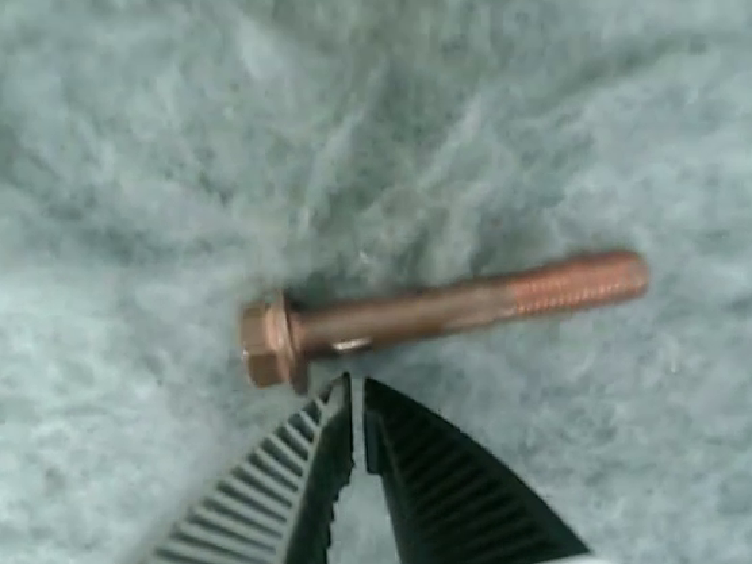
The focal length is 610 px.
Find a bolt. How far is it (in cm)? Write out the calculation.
Pixel: (437, 311)
Opposite edges: (240, 348), (626, 301)
Size in the image = sqrt((626 - 240)**2 + (348 - 301)**2) = 389 px
True size ~ 7.3 cm
Distance from the camera = focal length * true size / size in the image = 610 * 7.3 / 389 = 11.4 cm
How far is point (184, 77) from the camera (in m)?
0.10
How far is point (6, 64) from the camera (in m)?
0.10
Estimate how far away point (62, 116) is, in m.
0.10
